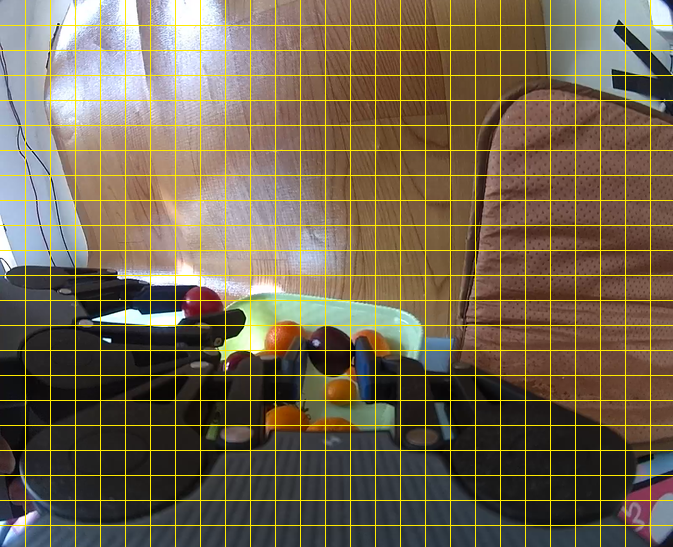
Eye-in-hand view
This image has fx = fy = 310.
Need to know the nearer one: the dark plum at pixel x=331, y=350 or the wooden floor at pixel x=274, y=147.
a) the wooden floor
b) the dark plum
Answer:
b
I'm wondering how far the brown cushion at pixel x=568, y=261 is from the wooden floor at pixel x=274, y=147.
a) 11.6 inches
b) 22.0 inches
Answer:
a
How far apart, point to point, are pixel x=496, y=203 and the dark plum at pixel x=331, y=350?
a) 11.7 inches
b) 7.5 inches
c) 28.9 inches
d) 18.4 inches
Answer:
b
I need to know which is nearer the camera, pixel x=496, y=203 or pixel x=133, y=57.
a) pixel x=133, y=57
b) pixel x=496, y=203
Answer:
b
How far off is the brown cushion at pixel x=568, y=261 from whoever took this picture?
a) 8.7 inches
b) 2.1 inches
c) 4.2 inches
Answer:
a
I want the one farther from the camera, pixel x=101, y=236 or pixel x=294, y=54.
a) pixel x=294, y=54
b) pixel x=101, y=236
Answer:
b
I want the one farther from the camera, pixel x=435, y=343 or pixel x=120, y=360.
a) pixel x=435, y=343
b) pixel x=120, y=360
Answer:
a
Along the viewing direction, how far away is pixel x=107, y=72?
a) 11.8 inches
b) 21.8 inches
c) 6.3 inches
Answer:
a
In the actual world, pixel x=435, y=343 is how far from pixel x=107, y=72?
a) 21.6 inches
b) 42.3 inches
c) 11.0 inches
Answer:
a
